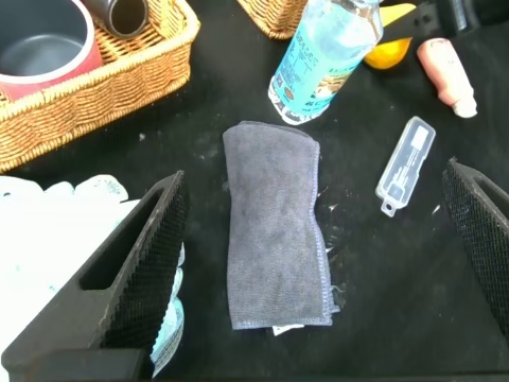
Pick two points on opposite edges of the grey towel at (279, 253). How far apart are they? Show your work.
Real span ≈ 17.4 cm
Endpoints: (274, 125), (283, 325)
Apparent span = √((283 − 274)² + (325 − 125)²) = 200 px
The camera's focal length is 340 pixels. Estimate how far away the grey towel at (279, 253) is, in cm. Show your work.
Distance from the camera = focal length × real span ÷ apparent span = 340 × 17.4 ÷ 200 = 29.6 cm
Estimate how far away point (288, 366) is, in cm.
27.8
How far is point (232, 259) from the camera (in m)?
0.28
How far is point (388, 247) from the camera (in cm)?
35.3
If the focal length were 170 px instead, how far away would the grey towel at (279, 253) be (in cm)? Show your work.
Distance from the camera = focal length × real span ÷ apparent span = 170 × 17.4 ÷ 200 = 14.8 cm
